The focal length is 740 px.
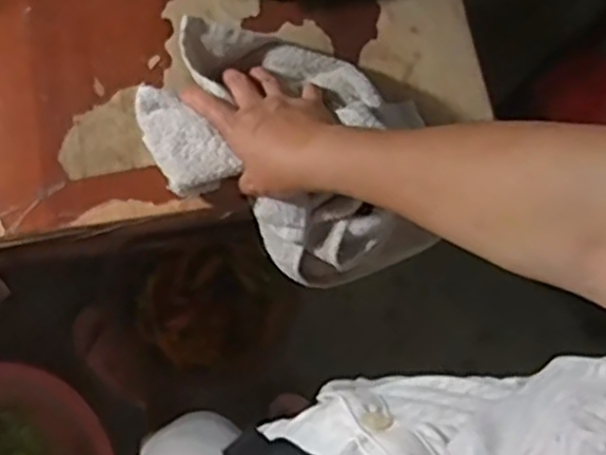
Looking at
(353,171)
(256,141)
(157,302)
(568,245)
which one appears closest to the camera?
(568,245)

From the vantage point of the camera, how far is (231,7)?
0.659 m

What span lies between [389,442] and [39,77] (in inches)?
17.27

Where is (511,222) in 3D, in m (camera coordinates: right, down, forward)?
(0.105, -0.004, 0.394)

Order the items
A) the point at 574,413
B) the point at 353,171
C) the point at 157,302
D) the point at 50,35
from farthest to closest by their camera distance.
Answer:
the point at 157,302 > the point at 50,35 > the point at 353,171 > the point at 574,413

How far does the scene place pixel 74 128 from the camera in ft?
2.033

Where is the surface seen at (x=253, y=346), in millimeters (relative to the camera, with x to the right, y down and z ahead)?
(-86, 198, 1260)

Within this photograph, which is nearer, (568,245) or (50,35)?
(568,245)

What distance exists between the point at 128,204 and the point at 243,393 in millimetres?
710

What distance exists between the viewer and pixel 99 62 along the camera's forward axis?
0.633m

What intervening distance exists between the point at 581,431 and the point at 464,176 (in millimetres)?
181

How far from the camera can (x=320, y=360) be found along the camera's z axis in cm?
128.1

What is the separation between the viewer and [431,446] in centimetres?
36.0

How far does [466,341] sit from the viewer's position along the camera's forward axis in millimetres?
1261

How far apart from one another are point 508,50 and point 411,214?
1.021 metres

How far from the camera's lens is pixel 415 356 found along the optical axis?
1.283 metres

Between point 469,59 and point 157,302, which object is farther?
point 157,302

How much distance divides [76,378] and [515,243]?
3.204 feet

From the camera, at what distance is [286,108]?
57.1 cm

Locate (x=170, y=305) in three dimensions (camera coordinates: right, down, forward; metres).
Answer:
(-0.221, 0.128, 1.218)

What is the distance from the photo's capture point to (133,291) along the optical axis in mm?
1199

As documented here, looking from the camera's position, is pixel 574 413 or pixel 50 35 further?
pixel 50 35

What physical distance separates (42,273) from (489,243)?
91.4 cm
